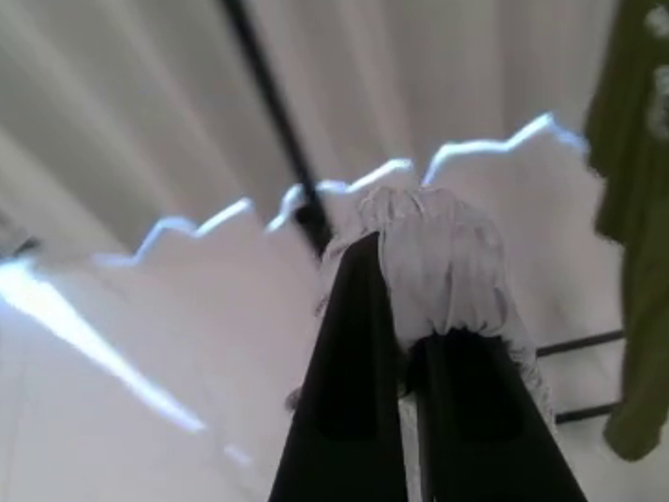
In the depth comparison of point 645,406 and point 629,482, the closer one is point 645,406.
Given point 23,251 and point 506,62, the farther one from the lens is point 23,251.
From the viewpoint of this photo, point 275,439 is 127 cm away.
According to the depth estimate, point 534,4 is 123 cm from the camera.
